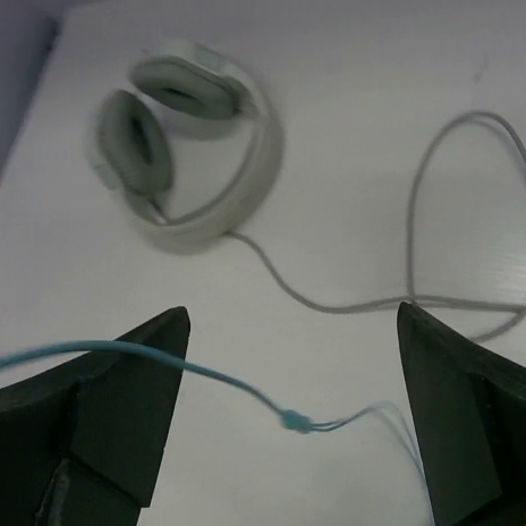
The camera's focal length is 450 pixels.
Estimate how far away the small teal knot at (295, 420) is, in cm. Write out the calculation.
Physical span ≈ 2.6 cm
Edge pixels: (281, 416), (311, 426)
Apparent span = √((311 − 281)² + (426 − 416)²) = 32 px
Depth = focal length × physical span ÷ apparent span = 450 × 2.6 ÷ 32 = 36.6 cm
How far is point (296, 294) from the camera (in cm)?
38.8
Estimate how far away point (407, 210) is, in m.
0.366
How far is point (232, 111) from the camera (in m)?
0.460
